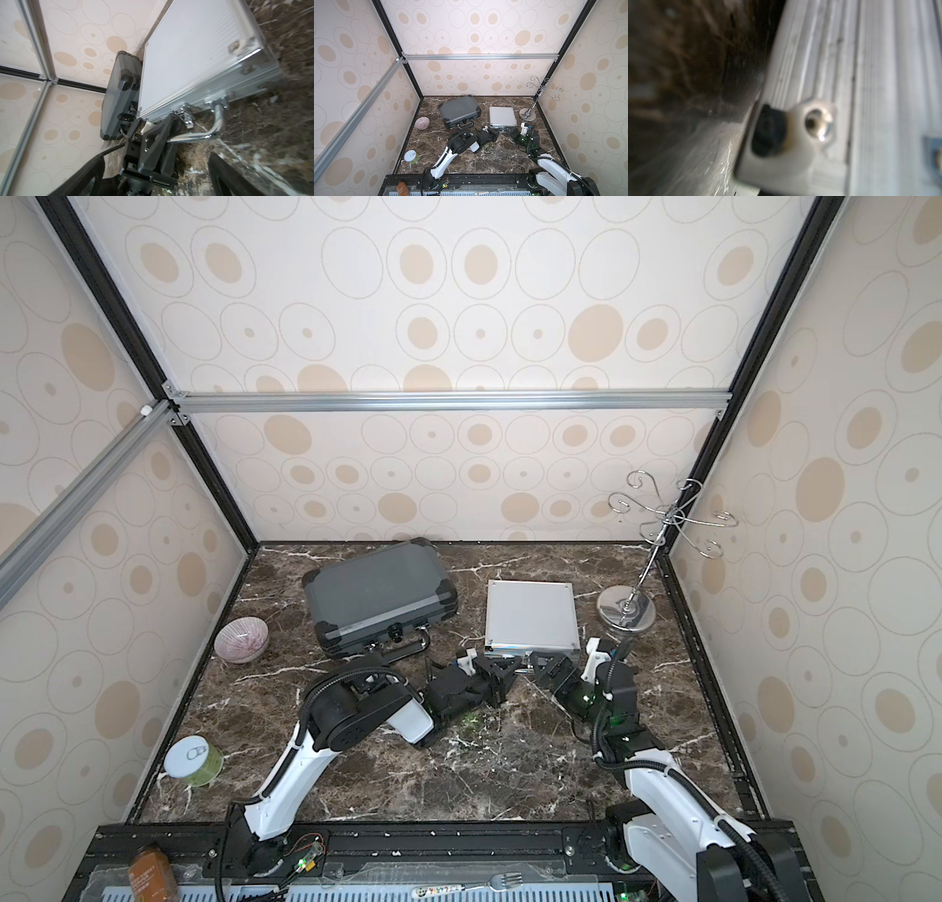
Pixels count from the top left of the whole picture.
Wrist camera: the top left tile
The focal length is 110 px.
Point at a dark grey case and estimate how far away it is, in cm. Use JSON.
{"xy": [115, 95], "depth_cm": 36.5}
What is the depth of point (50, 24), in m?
0.468
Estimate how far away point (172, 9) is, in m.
0.233
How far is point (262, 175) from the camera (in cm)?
12.0
